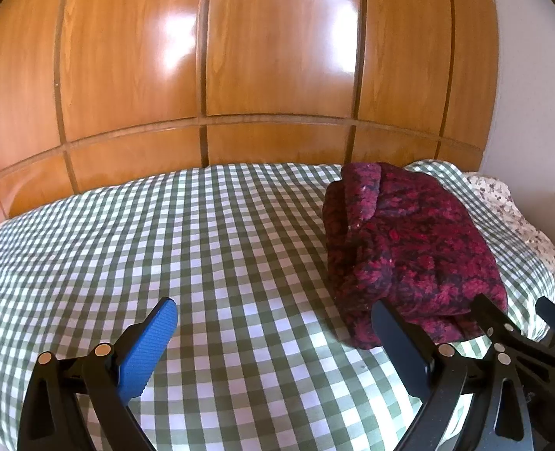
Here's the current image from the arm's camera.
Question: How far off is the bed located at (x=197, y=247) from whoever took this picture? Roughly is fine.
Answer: Approximately 12 inches

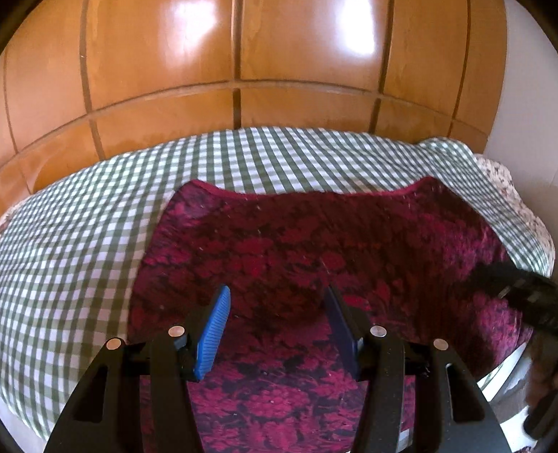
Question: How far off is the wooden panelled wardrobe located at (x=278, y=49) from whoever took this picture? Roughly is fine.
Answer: Approximately 16 inches

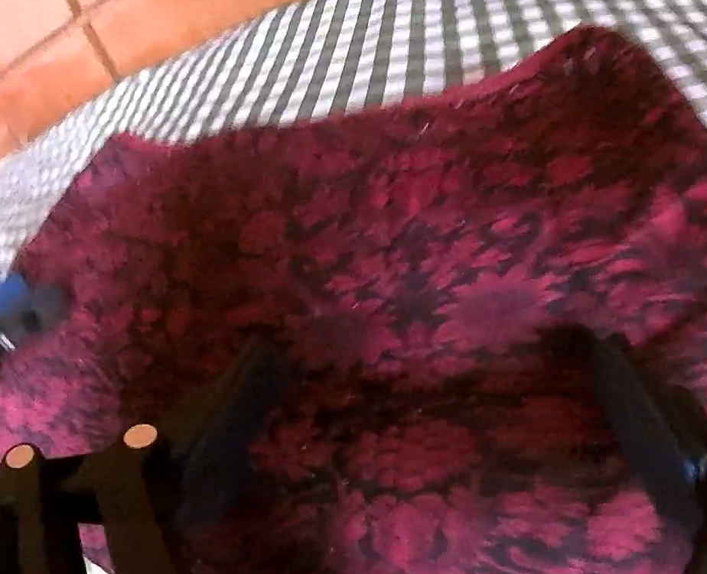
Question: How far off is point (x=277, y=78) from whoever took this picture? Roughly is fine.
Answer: Approximately 16 inches

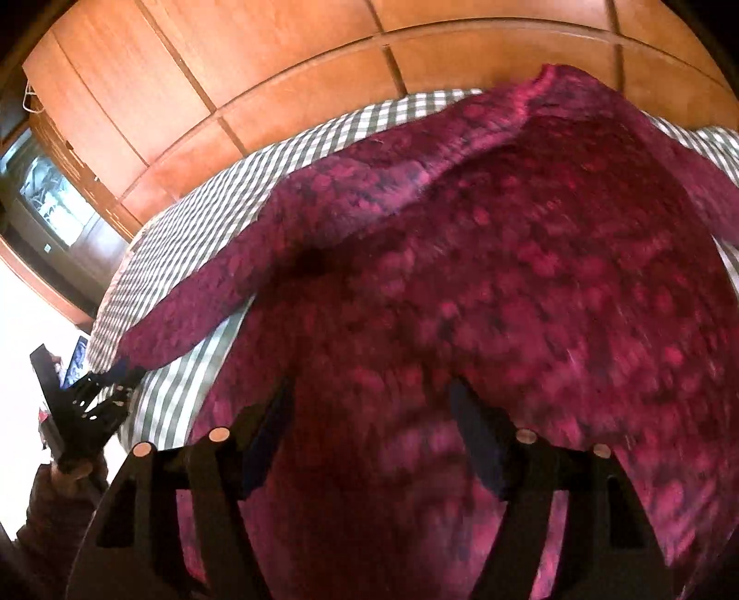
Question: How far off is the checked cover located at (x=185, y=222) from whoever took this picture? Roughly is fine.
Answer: Approximately 18 inches

